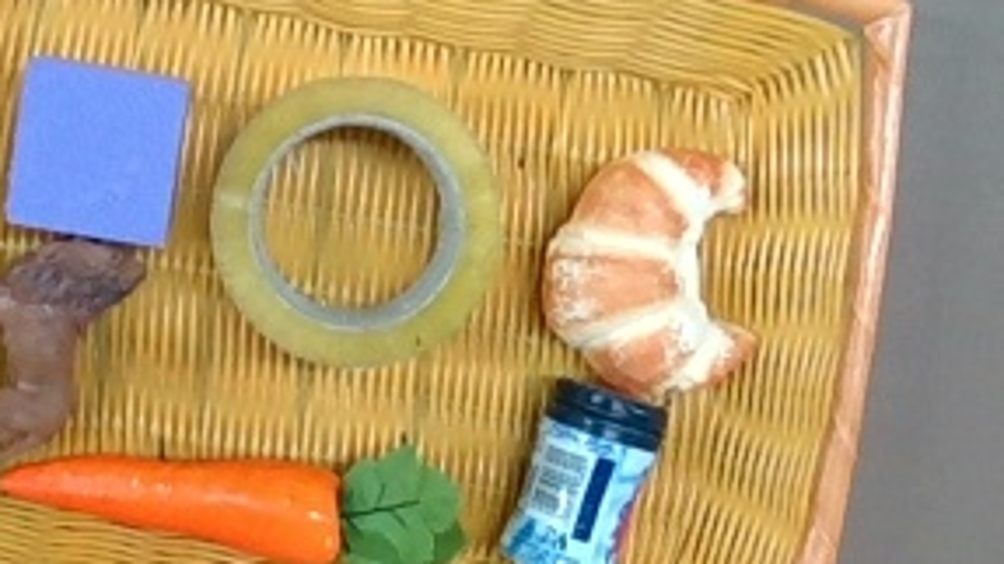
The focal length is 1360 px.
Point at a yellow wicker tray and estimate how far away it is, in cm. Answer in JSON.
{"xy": [578, 54], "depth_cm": 54.5}
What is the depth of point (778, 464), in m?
0.551
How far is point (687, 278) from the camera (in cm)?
54.3
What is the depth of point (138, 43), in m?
0.552
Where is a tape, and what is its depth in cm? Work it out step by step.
Position in the image: (323, 334)
Edges: (356, 78), (356, 366)
Size in the image = 366 - 78 = 288 px
Actual size ~ 11.6 cm
Depth = focal length * actual size / size in the image = 1360 * 11.6 / 288 = 54.8 cm
